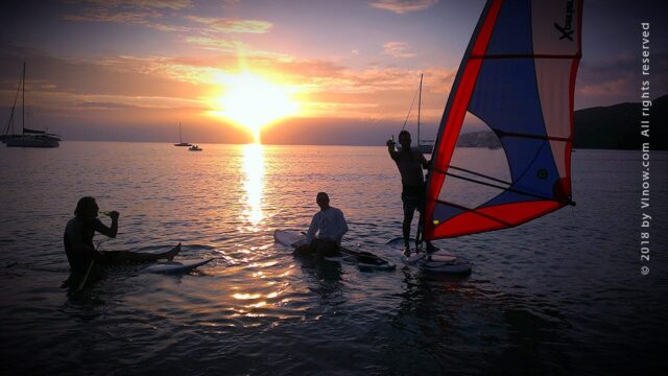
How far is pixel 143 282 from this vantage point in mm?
9602

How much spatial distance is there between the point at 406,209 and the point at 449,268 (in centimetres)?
196

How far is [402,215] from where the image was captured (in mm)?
21828

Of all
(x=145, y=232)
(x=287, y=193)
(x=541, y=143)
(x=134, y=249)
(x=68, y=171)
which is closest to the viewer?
(x=541, y=143)

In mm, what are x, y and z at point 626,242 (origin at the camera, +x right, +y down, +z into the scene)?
(11100, 2078, 15203)

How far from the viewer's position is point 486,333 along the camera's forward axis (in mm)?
7105

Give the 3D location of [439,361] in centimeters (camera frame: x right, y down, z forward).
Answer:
(163, 267, 616)

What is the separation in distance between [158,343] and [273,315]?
2.09m

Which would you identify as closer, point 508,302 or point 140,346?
point 140,346

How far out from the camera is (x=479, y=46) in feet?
27.6

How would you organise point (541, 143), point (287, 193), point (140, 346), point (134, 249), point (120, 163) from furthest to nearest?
point (120, 163)
point (287, 193)
point (134, 249)
point (541, 143)
point (140, 346)

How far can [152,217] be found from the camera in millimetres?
19922

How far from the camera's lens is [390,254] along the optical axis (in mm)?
12859

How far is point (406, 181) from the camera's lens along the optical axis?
11.0 m

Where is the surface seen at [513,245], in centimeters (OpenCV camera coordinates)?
(634, 205, 1420)

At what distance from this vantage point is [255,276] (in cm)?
1036

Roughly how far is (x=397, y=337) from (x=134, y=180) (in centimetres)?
4141

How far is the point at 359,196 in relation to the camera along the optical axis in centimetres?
3180

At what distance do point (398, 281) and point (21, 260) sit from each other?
10.7 m

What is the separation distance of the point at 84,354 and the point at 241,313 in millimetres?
2647

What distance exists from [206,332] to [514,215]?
7131mm

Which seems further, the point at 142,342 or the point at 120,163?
the point at 120,163
